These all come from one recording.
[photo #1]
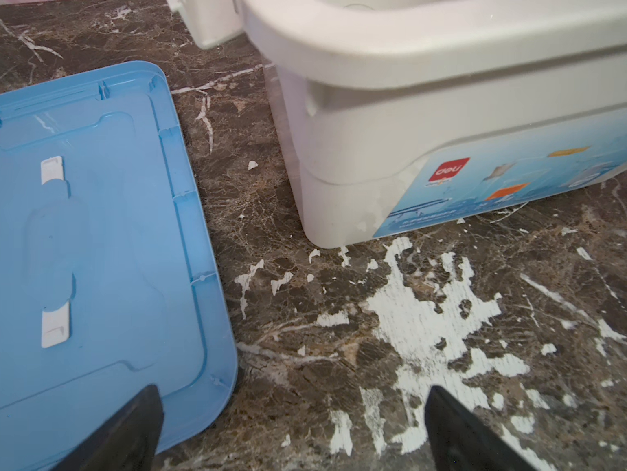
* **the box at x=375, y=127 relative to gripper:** right 3.1 cm; up 7.9 cm; forward 4.1 cm
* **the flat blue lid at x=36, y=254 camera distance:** 22.4 cm
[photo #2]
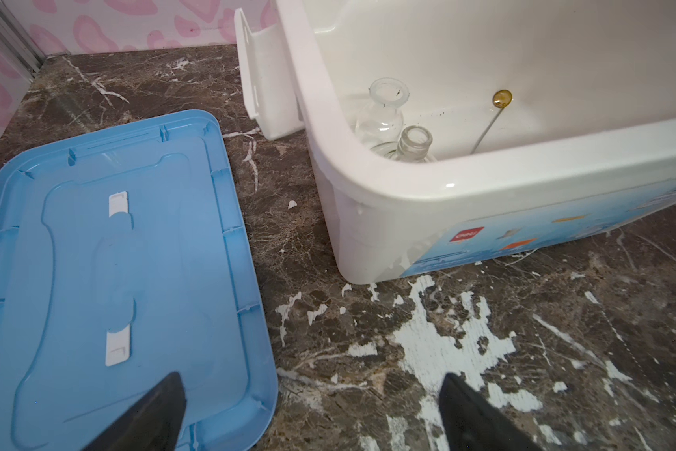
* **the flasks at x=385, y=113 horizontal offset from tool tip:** right 7.1 cm
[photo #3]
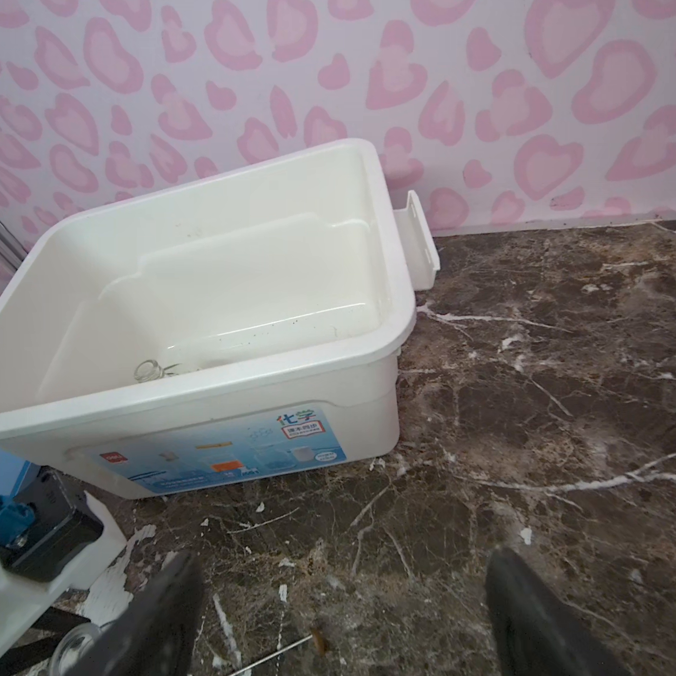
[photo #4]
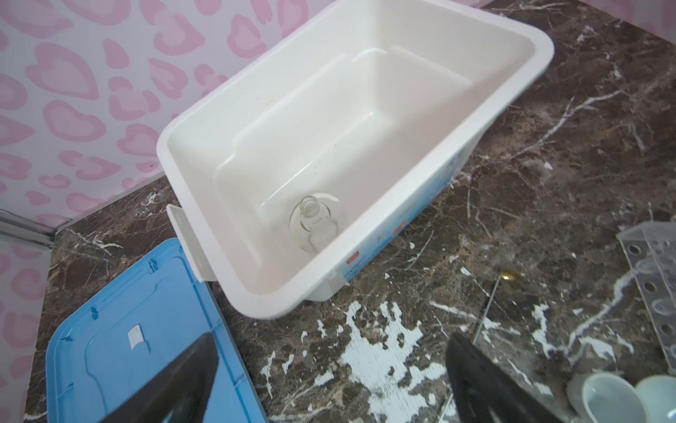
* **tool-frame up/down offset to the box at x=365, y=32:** up 14.7 cm
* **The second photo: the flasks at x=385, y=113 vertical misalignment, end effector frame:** up 7.3 cm
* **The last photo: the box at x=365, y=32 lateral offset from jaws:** right 5.6 cm
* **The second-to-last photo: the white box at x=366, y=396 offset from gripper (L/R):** right 2.0 cm
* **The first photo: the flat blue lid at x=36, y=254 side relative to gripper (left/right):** left
